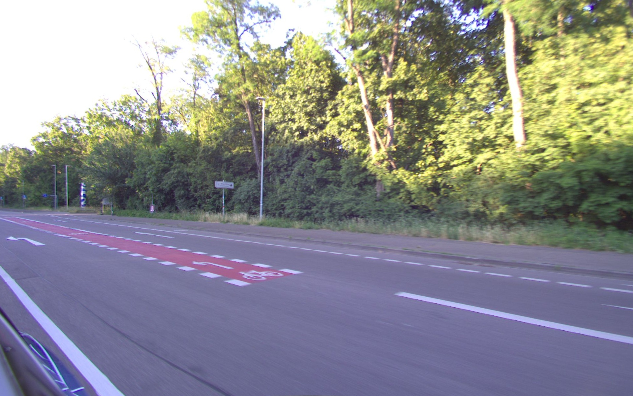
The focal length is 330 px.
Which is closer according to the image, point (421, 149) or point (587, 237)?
point (587, 237)

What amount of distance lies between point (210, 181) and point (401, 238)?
19.4 meters

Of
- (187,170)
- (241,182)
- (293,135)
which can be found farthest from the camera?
(187,170)

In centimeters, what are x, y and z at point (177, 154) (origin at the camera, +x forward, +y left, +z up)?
(3318, 1352, 411)

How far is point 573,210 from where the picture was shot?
13.6 metres

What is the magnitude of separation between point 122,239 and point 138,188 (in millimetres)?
24873

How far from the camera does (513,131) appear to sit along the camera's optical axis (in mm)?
15524

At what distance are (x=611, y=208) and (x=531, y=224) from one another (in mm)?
2640

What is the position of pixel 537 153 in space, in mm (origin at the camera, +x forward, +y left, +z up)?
(13295, -9123, 1709)

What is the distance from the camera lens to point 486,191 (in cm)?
1501

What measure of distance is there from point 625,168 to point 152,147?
41.5 m

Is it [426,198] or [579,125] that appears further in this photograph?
[426,198]

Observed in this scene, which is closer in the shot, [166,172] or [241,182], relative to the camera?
[241,182]

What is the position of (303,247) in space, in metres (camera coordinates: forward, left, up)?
(12.78, 0.33, -1.89)

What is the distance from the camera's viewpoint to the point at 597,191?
11.5 m

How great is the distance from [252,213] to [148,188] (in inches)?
613

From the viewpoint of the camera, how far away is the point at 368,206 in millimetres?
17834

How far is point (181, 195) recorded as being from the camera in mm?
30072

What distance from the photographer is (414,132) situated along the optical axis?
19.6m

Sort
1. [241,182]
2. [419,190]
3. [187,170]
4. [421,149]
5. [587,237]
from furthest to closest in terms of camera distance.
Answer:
1. [187,170]
2. [241,182]
3. [421,149]
4. [419,190]
5. [587,237]

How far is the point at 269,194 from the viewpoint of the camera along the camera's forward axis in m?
24.7

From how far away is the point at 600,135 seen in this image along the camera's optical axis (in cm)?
1290

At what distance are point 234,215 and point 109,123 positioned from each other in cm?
4473
